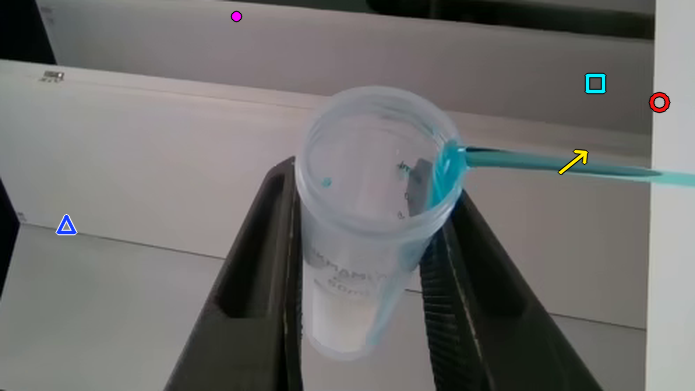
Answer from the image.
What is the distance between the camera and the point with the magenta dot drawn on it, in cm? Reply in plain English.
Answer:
About 97.6 centimetres from the camera.
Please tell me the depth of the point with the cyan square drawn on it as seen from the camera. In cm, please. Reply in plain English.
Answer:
I'd say 97.6 centimetres.
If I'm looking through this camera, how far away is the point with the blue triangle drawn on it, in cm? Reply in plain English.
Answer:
102.5 centimetres, roughly.
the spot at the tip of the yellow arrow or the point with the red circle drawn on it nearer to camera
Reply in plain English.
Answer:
The point with the red circle drawn on it, it seems.
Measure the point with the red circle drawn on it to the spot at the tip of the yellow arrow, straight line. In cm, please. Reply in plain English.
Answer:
Approximately 51.8 centimetres.
